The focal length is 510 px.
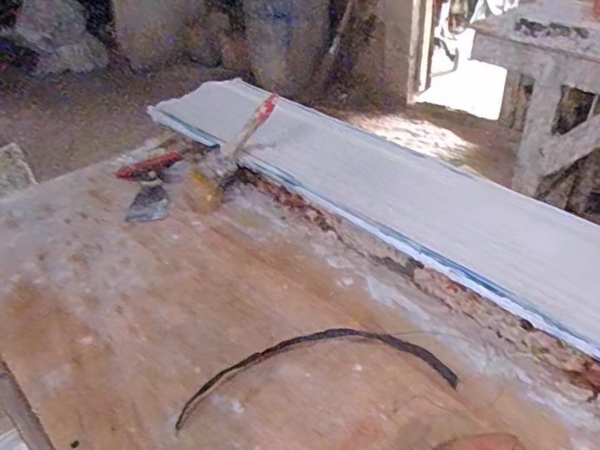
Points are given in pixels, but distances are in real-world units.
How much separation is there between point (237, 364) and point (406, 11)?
2.477 metres

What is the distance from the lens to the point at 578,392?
0.479 m

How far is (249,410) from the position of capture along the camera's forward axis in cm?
47.7

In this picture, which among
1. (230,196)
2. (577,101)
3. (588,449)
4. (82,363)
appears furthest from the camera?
(577,101)

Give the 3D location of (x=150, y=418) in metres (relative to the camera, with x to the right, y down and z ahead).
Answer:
(-0.139, 0.181, 0.477)

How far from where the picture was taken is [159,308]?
579 millimetres

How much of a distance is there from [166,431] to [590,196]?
210.6 cm

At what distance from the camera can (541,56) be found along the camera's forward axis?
1290 mm

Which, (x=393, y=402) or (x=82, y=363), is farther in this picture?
(x=82, y=363)

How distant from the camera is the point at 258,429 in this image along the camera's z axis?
0.461m

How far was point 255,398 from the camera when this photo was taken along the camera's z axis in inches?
19.20

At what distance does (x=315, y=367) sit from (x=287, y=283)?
5.22 inches

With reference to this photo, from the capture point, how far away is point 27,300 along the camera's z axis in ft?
2.026

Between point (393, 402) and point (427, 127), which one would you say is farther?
point (427, 127)

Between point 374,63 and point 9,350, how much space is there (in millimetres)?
2555

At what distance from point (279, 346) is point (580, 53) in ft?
3.693

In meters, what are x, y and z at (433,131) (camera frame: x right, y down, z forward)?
(0.685, -0.477, 2.618)

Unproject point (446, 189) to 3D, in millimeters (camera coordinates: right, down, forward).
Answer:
(191, -46, 663)

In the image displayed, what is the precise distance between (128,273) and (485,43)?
1.190 meters

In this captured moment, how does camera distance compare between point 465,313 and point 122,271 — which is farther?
point 122,271

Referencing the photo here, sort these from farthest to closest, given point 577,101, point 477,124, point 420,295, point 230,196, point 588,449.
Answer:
1. point 477,124
2. point 577,101
3. point 230,196
4. point 420,295
5. point 588,449

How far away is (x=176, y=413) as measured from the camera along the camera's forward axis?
0.479 m

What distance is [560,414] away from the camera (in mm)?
465
